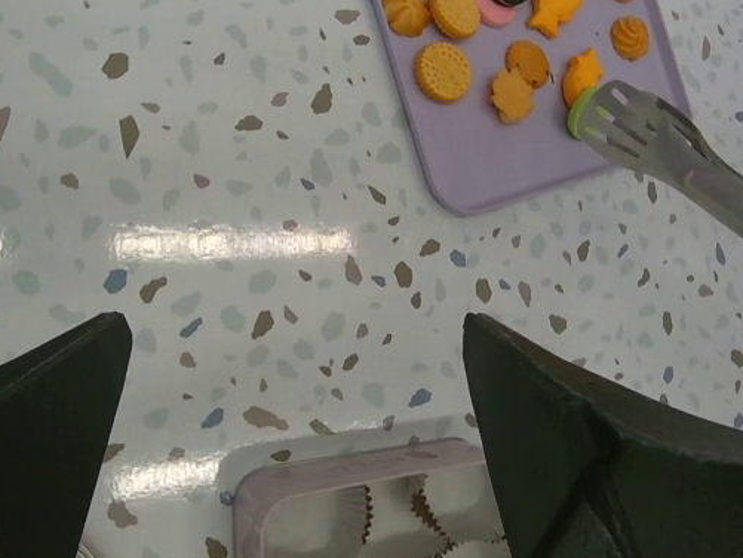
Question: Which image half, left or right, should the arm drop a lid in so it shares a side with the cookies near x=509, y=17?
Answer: right

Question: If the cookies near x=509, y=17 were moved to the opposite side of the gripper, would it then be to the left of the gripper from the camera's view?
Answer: yes

